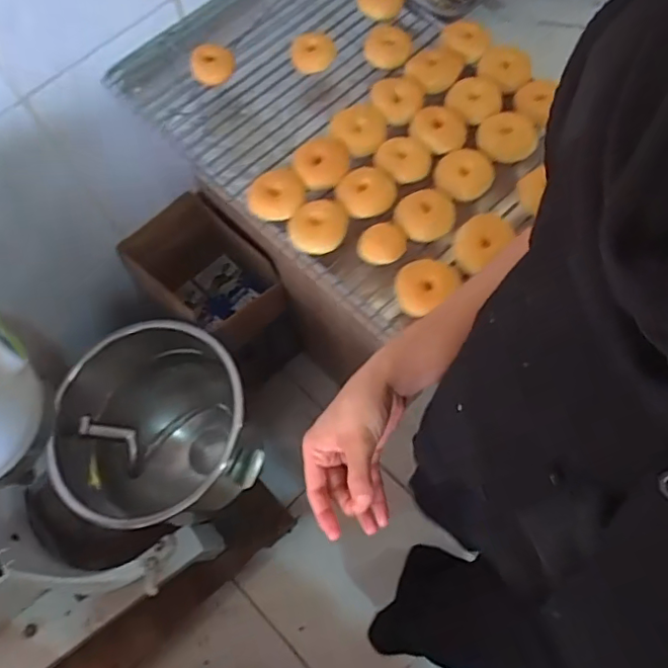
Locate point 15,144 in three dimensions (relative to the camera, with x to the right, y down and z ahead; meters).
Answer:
(-0.429, -0.256, 0.792)

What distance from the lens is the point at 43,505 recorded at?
1196 mm

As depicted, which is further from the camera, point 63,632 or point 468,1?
point 63,632

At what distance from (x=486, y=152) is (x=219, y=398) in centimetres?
80.7

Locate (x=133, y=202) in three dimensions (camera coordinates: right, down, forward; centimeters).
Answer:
(-35.7, -23.3, 104.4)

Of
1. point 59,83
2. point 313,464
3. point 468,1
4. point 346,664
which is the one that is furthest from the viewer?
point 346,664

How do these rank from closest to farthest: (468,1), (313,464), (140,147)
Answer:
(313,464) → (468,1) → (140,147)

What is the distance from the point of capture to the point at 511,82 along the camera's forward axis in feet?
2.48

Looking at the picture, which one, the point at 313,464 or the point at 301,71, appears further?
the point at 301,71

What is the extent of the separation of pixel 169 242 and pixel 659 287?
42.32 inches

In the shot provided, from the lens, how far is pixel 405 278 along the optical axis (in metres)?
0.65

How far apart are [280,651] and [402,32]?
3.983ft

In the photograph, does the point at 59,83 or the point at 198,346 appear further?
the point at 198,346

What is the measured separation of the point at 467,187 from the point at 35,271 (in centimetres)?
73.4

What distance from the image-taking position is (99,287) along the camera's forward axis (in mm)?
1127

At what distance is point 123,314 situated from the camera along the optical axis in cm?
120.2

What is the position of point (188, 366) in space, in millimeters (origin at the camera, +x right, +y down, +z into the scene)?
(-302, 68, 1221)

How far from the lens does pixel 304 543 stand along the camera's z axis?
4.352 feet

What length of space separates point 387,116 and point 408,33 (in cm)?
16.1

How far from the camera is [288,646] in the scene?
1277 millimetres

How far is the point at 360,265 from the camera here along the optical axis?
2.352 ft

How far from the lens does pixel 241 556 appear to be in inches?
49.09

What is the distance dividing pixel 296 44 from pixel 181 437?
31.13 inches
